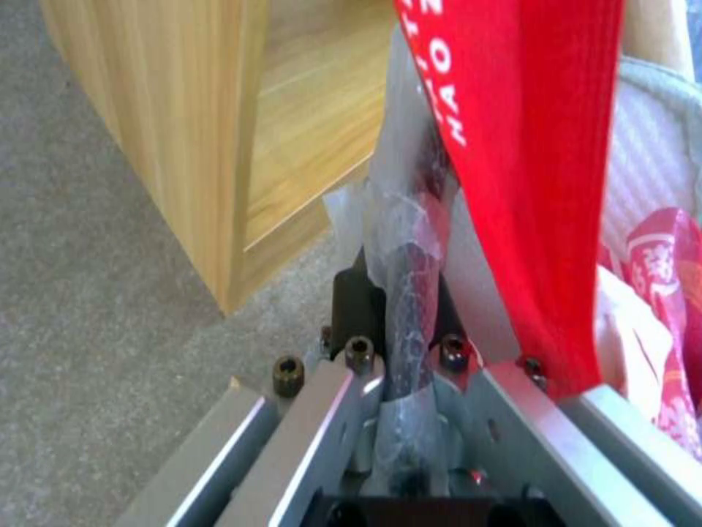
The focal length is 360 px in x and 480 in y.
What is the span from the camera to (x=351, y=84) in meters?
0.485

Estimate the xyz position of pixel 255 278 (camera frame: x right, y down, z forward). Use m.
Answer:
(-0.104, 0.010, 0.391)

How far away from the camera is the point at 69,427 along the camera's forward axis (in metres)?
0.313

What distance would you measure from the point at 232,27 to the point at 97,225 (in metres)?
0.307

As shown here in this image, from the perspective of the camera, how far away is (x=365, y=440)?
10.0cm

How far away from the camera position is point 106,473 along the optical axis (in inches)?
12.13

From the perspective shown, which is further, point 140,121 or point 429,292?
point 140,121

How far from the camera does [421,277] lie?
0.108 metres

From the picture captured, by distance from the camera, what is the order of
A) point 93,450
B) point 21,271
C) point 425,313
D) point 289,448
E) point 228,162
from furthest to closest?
point 21,271
point 93,450
point 228,162
point 425,313
point 289,448

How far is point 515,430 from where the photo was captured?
0.251 feet

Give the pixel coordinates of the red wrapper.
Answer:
(526, 147)

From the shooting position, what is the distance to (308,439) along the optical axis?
0.234 ft

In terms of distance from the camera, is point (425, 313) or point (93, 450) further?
point (93, 450)

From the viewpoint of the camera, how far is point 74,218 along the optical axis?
0.390 m

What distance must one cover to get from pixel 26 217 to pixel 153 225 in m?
0.122

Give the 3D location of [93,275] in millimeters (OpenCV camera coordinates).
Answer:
(-270, 7, 372)

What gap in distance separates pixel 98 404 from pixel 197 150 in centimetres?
20.5

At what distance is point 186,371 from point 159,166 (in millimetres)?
159
